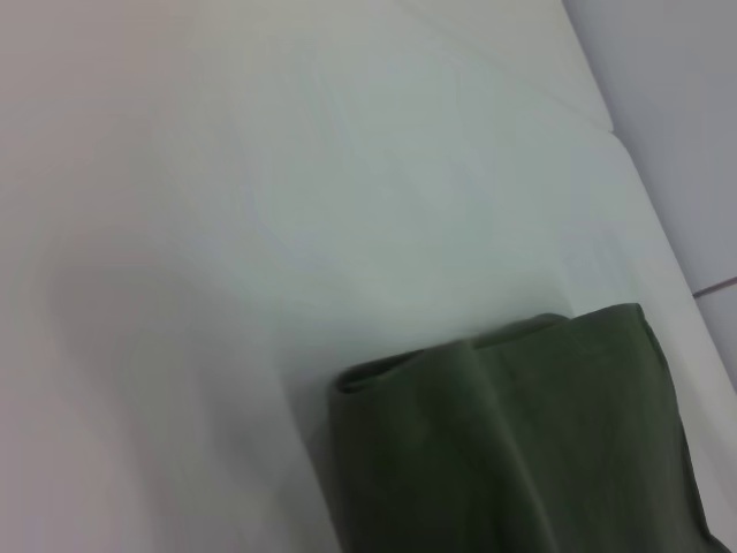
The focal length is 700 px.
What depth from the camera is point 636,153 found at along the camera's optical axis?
73.1 cm

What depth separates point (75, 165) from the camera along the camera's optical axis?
7.68 inches

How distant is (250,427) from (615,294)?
1.238ft

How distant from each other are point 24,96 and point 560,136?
0.457m

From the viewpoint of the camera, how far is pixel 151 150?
22.0 cm

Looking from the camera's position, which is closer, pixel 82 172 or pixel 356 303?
pixel 82 172

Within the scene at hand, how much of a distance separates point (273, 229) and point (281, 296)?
0.027m

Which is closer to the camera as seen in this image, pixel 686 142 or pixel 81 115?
pixel 81 115

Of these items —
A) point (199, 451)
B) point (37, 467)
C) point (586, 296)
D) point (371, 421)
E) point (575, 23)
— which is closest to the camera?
point (37, 467)

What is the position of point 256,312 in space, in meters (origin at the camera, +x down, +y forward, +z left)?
(0.010, 0.223, 0.033)

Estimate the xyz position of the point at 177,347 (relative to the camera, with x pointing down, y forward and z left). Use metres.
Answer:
(0.018, 0.194, 0.050)

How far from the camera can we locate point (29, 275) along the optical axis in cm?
17.1

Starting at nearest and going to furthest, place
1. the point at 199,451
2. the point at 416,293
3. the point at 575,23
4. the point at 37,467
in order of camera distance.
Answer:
the point at 37,467, the point at 199,451, the point at 416,293, the point at 575,23

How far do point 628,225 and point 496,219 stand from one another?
259mm

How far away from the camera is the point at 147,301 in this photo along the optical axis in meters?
0.193

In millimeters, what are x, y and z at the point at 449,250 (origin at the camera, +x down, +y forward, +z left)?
(-15, 340, -43)

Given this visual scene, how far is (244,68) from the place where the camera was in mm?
275

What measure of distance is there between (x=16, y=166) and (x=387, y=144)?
0.191 metres

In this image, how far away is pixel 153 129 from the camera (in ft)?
0.734

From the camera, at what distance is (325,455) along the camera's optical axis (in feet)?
0.727

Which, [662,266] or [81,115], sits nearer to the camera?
[81,115]

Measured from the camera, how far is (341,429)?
22.9 cm

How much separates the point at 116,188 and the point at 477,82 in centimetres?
32.6
